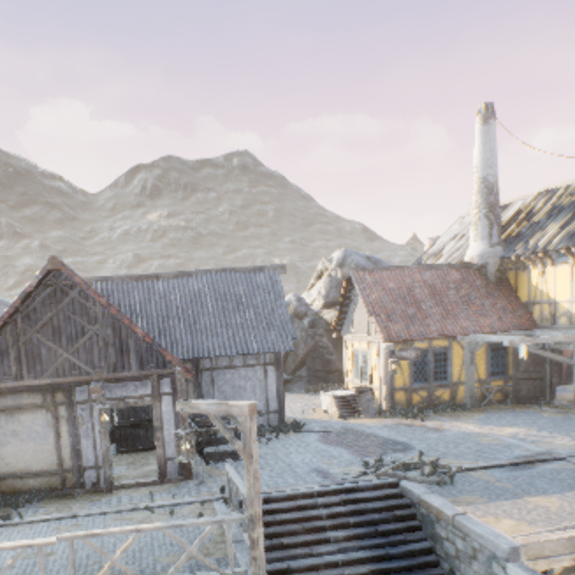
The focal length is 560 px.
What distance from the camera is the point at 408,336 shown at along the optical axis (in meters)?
22.2

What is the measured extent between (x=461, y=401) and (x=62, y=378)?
1602 cm

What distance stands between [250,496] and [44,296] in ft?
25.4

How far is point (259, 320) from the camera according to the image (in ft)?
67.5

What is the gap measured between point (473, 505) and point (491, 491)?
1101mm

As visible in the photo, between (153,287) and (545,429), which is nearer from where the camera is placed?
(545,429)

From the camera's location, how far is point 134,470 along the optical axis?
15582 millimetres

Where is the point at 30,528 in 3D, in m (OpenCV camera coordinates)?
(-5.68, 5.30, 11.18)

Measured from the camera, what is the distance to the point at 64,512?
12.1 m

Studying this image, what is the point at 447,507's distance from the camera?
39.2ft

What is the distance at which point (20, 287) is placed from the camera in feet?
246

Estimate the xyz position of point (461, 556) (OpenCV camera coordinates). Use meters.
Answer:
(3.58, 5.56, 11.28)

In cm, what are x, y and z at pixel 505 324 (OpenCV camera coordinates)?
(845, 167, 2344)

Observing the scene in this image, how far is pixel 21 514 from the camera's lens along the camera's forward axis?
12082 mm

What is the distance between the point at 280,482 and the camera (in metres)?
14.0

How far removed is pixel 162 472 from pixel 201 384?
5885 millimetres

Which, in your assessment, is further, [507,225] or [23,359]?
[507,225]

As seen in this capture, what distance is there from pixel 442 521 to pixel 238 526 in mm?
4559

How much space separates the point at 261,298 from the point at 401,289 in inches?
242

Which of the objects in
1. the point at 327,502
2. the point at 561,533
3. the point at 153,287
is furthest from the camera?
the point at 153,287

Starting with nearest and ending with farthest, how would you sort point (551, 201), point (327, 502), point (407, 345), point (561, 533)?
point (561, 533) → point (327, 502) → point (407, 345) → point (551, 201)

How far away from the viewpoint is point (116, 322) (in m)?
13.9

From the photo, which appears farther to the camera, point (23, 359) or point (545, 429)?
point (545, 429)
